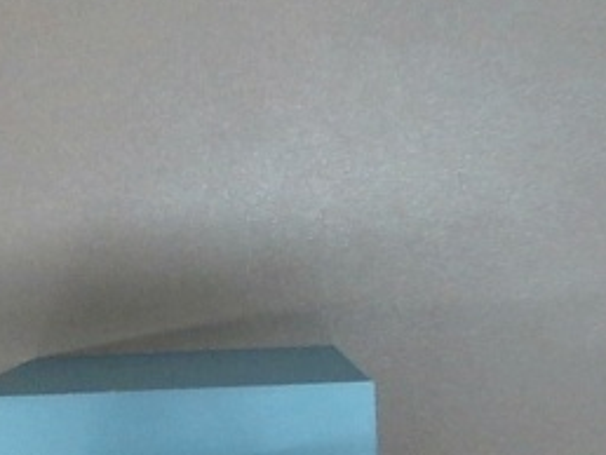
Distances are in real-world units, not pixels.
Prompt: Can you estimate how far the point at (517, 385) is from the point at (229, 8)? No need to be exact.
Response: About 14 cm

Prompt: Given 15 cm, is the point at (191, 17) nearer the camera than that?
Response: No

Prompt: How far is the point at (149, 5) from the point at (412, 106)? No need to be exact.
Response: About 8 cm

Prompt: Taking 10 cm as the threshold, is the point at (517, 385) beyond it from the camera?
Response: Yes

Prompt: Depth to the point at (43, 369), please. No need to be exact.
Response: About 24 cm

